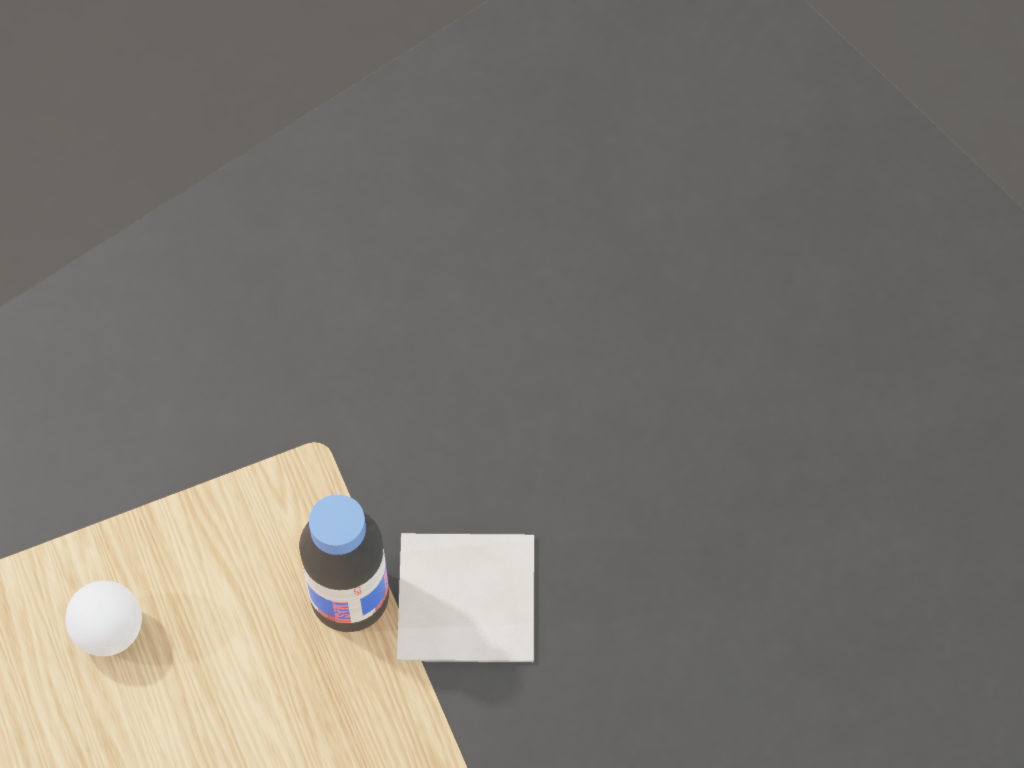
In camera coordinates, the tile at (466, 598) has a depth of 1.25 m.
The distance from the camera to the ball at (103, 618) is 1.20 m.
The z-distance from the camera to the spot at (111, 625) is 1.20 m.
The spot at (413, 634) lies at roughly 1.24 m from the camera.
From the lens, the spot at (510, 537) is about 1.27 m away.
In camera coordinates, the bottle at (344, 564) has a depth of 1.17 m.
